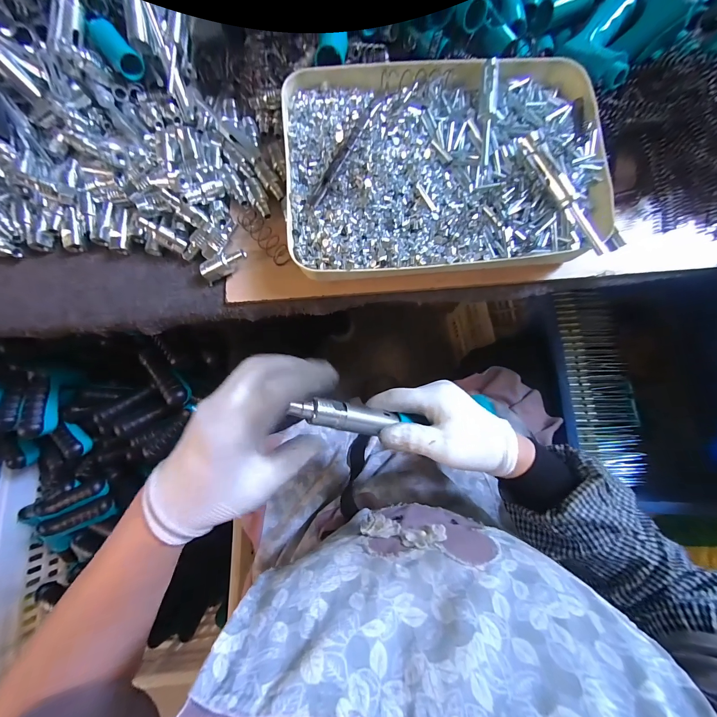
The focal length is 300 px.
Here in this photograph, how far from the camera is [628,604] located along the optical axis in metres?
0.25

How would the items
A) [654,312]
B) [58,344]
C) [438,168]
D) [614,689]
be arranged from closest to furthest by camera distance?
[614,689] → [438,168] → [58,344] → [654,312]

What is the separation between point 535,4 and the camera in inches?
15.00

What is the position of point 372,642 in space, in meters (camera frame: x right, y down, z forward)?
(0.008, 0.156, 0.167)

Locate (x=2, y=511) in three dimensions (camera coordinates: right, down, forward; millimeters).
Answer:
(-655, 283, 560)

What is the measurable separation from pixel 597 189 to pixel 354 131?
0.841ft

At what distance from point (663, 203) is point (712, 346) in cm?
34.5

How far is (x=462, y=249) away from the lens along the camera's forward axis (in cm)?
29.9

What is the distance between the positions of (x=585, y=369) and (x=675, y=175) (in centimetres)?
30.4

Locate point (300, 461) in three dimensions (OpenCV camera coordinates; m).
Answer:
(-0.043, 0.077, 0.227)

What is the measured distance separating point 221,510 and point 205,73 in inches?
20.43

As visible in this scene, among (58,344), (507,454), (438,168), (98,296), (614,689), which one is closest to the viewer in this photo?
(614,689)

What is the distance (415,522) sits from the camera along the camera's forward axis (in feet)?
0.87

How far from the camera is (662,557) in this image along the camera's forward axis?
0.828ft

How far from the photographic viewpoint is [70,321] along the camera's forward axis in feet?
1.15

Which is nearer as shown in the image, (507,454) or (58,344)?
(507,454)

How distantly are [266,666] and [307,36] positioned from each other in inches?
22.30

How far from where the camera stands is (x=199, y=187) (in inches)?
13.47

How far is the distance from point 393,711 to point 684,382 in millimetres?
744

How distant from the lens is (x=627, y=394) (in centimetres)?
57.2

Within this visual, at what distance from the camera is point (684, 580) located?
0.800ft

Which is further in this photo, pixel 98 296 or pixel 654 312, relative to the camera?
pixel 654 312
